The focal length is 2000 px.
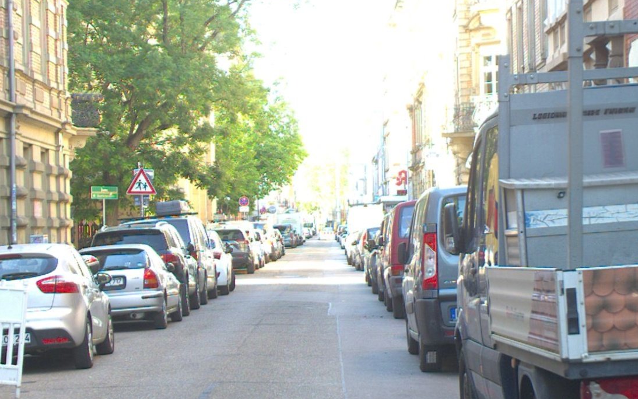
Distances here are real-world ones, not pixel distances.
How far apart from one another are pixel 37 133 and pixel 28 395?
26711mm

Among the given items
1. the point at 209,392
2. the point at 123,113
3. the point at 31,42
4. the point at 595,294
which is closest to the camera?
the point at 595,294

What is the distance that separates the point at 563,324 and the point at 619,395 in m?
0.41

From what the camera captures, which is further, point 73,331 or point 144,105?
point 144,105

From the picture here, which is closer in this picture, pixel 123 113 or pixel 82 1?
pixel 82 1

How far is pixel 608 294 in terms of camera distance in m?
8.94

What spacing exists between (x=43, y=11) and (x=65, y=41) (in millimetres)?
2996

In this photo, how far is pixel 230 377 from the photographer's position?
19439 mm

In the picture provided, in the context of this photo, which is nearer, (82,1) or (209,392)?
(209,392)

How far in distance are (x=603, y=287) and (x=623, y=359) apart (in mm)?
334

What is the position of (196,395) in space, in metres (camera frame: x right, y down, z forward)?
(-1.07, 1.69, 17.33)

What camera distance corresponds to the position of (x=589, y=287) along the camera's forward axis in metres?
8.87

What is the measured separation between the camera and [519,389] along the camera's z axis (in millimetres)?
11704

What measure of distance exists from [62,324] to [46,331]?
7.3 inches

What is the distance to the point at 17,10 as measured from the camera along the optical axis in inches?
1731

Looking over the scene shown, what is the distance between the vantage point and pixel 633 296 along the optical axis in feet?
29.2

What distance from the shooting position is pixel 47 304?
867 inches

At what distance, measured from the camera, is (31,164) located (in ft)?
145

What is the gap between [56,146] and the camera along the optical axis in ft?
159

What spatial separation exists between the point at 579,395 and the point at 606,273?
128cm

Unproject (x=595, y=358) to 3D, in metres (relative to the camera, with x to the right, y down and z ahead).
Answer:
(1.23, 0.70, 8.88)

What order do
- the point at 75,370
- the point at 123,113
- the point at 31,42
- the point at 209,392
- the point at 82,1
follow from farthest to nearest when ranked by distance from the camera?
1. the point at 123,113
2. the point at 82,1
3. the point at 31,42
4. the point at 75,370
5. the point at 209,392

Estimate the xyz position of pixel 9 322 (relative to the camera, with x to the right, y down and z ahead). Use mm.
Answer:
(-2894, 1142, 18644)
